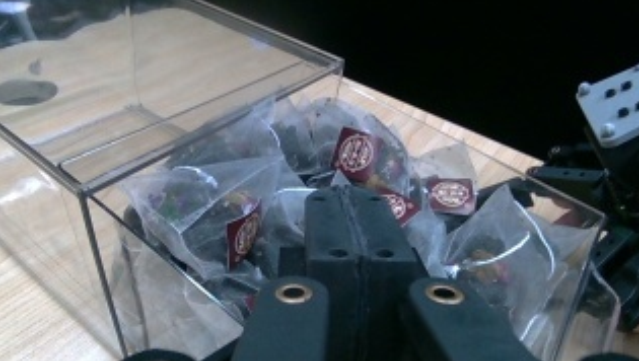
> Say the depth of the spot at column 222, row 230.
0.146 m.
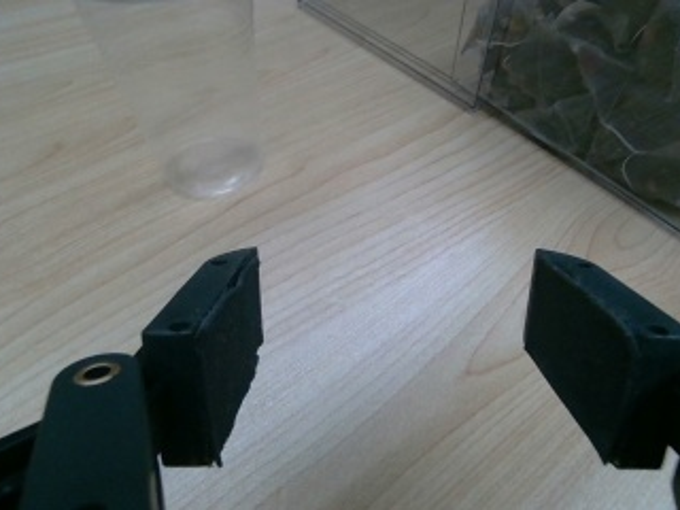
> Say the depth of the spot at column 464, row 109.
0.265 m.
